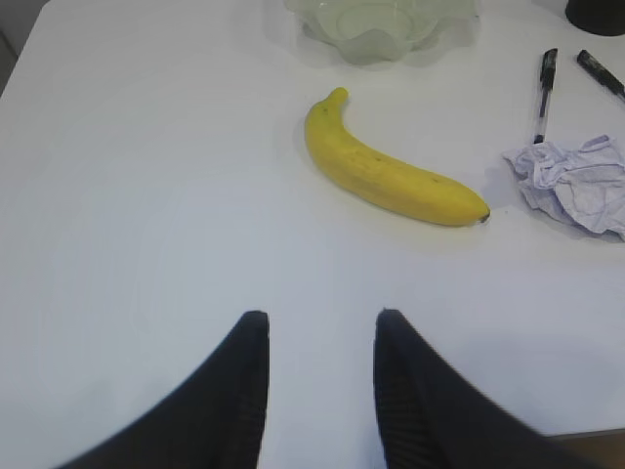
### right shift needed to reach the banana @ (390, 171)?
Yes

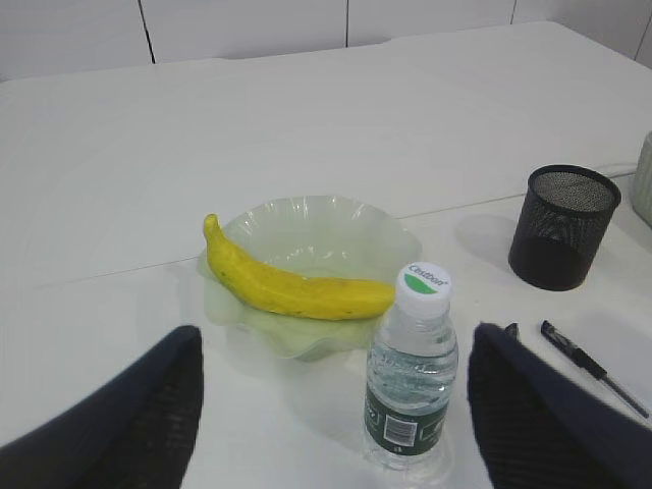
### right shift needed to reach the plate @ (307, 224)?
No

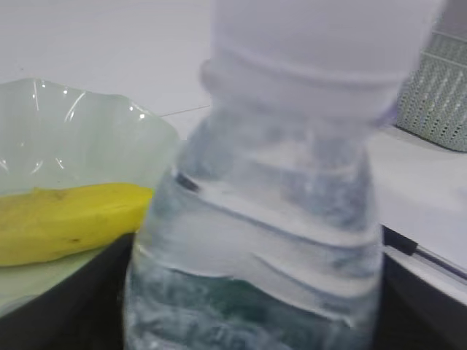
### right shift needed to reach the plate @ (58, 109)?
No

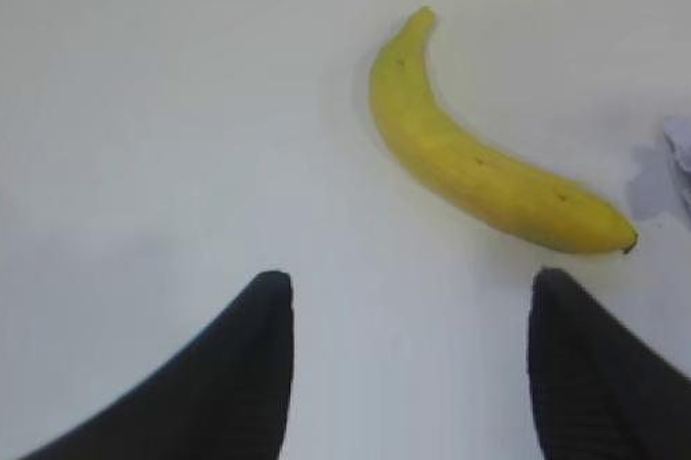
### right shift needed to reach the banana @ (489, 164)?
Yes

